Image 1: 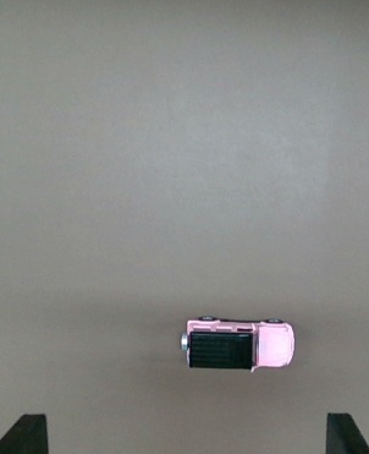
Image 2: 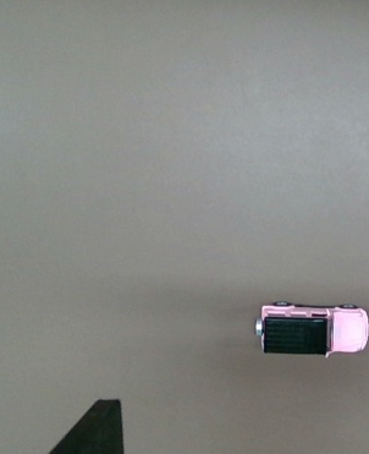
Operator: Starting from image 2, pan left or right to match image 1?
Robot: right
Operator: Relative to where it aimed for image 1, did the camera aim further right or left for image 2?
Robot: left
